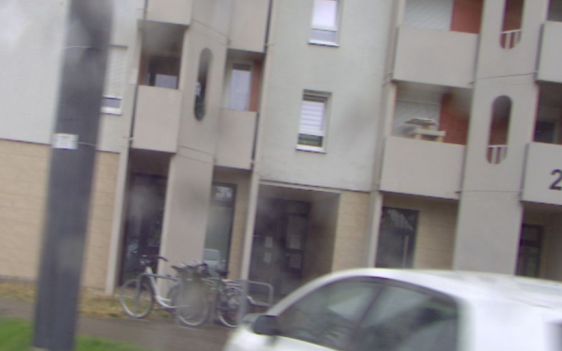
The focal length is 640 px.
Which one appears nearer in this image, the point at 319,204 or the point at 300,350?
the point at 300,350

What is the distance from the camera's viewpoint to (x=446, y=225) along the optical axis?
698 inches

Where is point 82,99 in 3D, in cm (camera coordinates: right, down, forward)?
(-162, -62, 517)

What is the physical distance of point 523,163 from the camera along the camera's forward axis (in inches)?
643

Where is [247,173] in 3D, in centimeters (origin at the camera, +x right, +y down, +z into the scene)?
(-86, -4, 1595)

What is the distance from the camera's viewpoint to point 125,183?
44.1 feet

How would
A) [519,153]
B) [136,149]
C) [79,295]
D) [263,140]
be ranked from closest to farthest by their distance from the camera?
[79,295] → [136,149] → [263,140] → [519,153]

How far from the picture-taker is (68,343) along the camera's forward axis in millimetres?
4918

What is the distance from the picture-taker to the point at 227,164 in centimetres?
1516

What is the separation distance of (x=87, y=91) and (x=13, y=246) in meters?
10.0

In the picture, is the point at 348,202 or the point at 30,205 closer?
the point at 30,205

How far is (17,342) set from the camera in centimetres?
666

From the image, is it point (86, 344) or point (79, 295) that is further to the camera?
point (86, 344)

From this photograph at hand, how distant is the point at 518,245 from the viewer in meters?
16.1

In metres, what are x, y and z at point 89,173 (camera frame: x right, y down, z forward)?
(-1.57, -0.03, 5.14)

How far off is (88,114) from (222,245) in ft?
36.1

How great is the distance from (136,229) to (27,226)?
107 inches

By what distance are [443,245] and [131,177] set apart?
326 inches

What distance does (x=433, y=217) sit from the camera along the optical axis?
1769cm

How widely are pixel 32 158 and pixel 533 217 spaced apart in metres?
12.8

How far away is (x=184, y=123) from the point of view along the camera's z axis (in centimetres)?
1403

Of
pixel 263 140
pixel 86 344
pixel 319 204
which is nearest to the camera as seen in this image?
pixel 86 344

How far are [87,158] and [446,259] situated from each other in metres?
14.0
